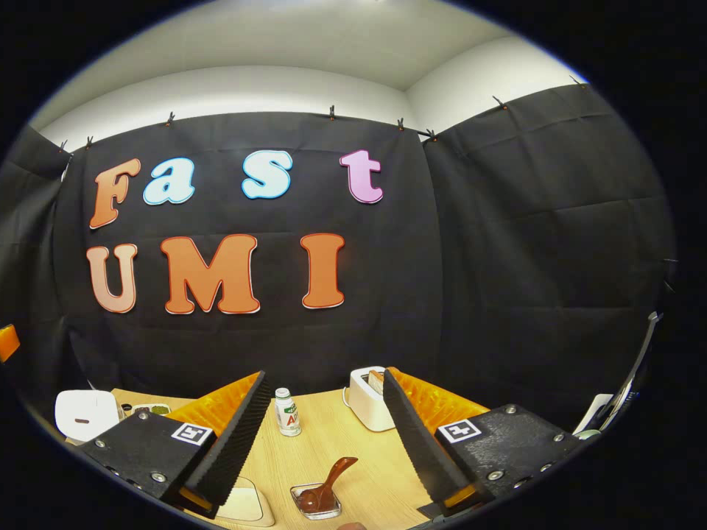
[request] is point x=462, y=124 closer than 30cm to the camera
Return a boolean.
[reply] False
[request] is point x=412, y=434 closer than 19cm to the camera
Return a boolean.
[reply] True
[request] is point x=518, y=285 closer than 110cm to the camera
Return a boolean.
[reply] True
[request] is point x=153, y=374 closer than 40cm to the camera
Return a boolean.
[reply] False
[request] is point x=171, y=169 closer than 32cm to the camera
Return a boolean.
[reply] False
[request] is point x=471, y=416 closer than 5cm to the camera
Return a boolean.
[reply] False
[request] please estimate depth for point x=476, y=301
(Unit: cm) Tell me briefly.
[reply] Looks like 85.0cm.
